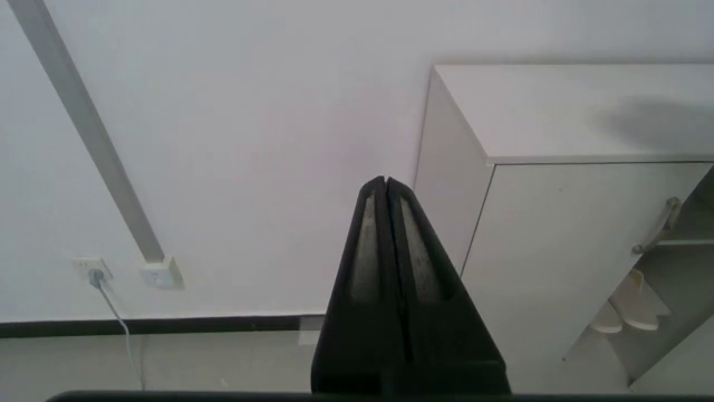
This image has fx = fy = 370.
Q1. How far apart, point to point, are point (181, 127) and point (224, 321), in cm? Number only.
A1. 61.8

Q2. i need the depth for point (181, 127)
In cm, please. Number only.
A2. 65.1

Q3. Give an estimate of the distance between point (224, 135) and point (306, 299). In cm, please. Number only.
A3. 53.4

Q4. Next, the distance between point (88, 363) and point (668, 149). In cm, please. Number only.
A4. 135.7

